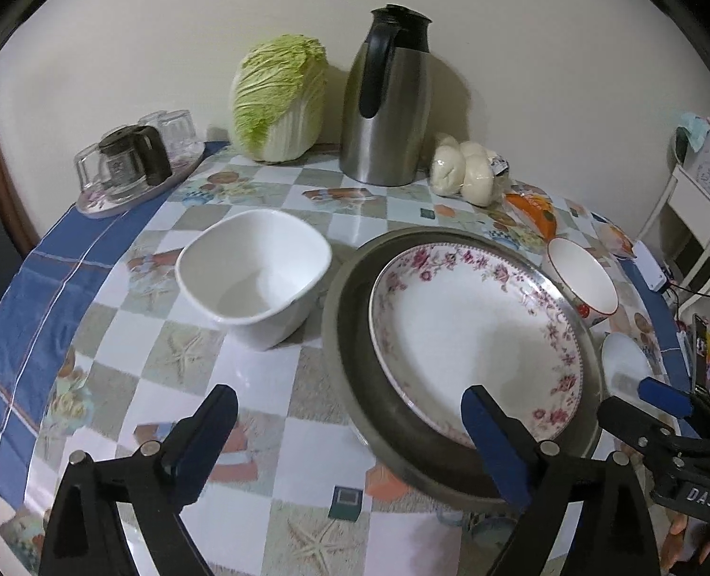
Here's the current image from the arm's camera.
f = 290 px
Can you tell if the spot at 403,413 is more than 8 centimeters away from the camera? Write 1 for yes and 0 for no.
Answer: 1
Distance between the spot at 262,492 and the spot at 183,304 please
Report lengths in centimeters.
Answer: Approx. 18.1 centimeters.
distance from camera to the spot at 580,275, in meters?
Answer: Approx. 0.290 meters.
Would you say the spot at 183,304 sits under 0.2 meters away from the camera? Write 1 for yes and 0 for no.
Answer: 0
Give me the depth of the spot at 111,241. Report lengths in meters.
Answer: Approx. 0.285 meters.
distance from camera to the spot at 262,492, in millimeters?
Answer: Approx. 150 millimeters.
